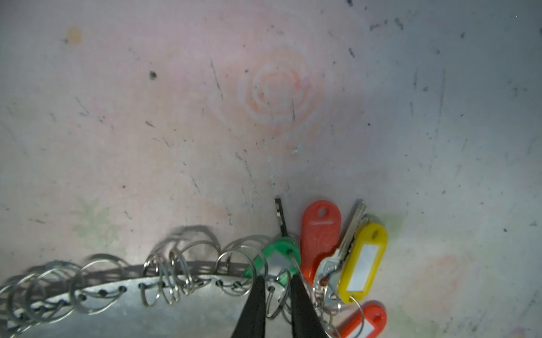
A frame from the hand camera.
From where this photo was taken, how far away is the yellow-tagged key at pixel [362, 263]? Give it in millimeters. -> Roughly 109 mm from the viewpoint.
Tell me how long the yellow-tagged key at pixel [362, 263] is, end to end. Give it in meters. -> My estimate is 0.049 m.
